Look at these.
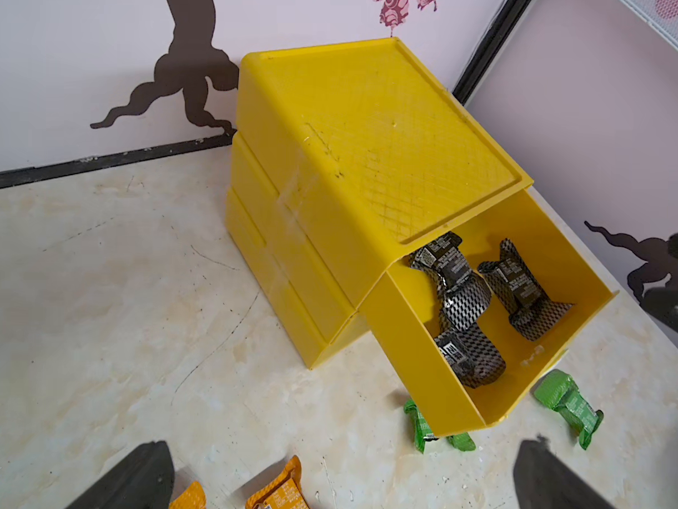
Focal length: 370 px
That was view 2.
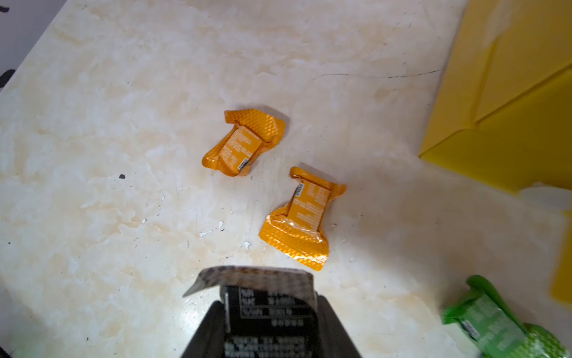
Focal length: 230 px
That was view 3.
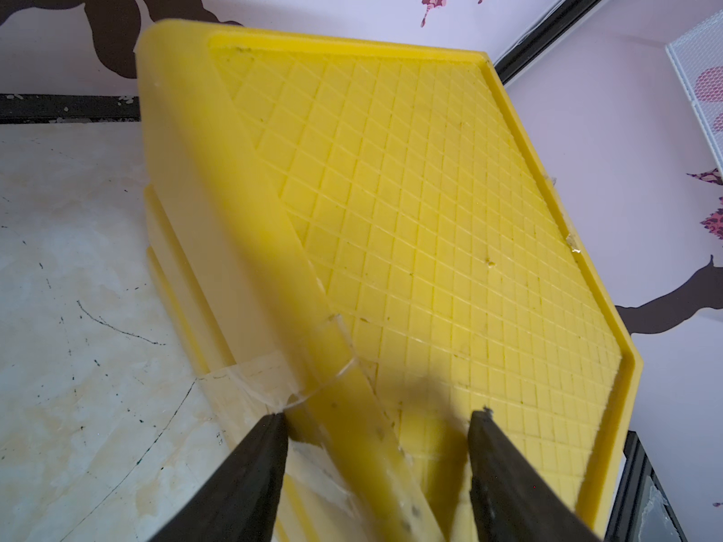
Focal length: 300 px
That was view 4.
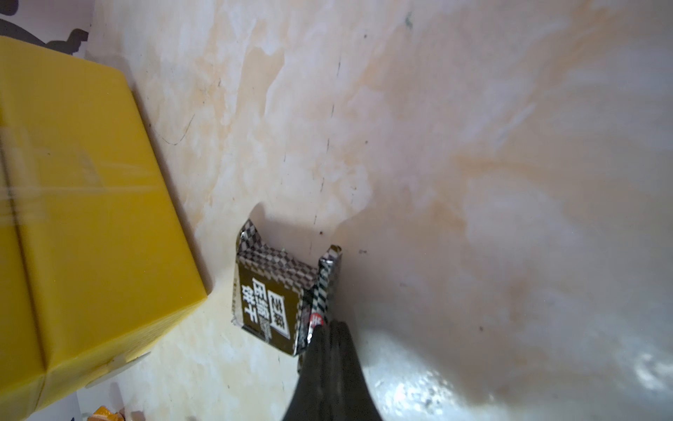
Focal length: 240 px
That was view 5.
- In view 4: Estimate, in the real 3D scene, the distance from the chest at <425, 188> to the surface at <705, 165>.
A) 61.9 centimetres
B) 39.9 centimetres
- A) 61.9 centimetres
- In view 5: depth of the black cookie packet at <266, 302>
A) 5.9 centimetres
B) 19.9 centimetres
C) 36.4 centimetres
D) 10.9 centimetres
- D) 10.9 centimetres
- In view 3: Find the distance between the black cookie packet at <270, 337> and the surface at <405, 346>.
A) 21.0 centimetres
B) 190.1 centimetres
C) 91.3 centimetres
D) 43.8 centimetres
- A) 21.0 centimetres
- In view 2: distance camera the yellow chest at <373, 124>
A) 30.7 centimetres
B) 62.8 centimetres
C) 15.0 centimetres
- A) 30.7 centimetres
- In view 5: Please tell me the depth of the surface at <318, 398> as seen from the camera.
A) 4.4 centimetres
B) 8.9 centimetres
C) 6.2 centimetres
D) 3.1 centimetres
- C) 6.2 centimetres
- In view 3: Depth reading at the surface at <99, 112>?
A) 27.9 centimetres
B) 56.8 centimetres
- A) 27.9 centimetres
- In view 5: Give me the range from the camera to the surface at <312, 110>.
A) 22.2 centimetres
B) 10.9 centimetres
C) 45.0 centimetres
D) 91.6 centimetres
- B) 10.9 centimetres
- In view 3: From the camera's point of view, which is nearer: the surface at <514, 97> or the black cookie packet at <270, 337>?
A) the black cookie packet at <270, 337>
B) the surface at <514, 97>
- A) the black cookie packet at <270, 337>
